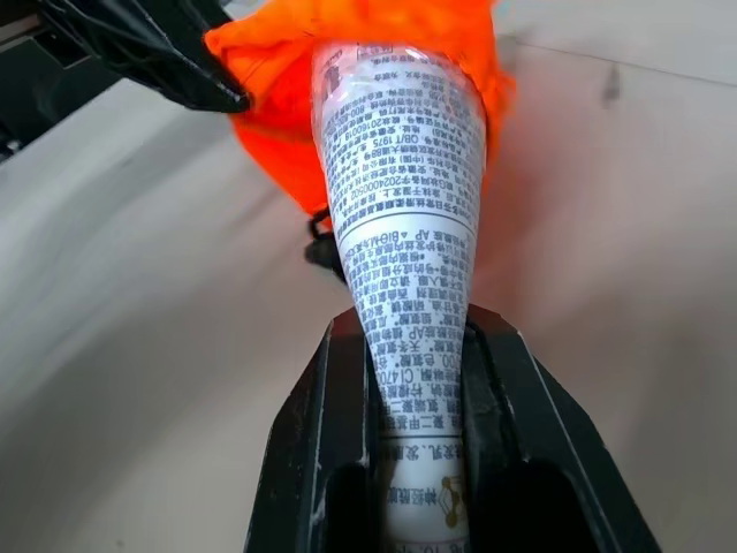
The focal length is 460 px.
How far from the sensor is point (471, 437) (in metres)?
0.06

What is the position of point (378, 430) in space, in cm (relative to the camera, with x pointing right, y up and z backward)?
(0.2, -2.2, -6.4)

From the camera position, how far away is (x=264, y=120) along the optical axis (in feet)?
0.43

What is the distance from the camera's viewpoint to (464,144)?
85mm

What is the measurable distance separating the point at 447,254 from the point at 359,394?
0.086ft

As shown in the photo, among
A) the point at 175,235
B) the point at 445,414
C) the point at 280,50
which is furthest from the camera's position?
the point at 175,235

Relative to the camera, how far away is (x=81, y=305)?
10.32 inches

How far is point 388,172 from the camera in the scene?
0.08 meters

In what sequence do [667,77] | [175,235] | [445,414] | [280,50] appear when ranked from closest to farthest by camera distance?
1. [445,414]
2. [280,50]
3. [667,77]
4. [175,235]

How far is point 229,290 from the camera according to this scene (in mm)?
214

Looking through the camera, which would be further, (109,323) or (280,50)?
(109,323)

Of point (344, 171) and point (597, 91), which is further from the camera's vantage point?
point (597, 91)

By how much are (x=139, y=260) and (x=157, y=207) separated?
0.165 ft

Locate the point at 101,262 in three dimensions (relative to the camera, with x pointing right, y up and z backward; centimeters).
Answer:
(-16.3, 0.8, -28.4)

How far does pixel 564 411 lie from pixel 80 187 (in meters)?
0.43

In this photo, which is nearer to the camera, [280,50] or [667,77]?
[280,50]

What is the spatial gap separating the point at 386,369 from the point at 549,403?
0.02m

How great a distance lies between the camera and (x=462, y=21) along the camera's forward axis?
0.10 meters

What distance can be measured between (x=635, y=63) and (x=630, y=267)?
121 mm

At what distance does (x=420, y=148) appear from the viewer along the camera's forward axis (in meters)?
0.08

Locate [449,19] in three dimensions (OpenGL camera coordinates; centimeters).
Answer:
(2.0, 5.7, -10.0)

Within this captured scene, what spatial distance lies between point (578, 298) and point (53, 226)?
14.80 inches

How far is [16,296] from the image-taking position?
0.30m
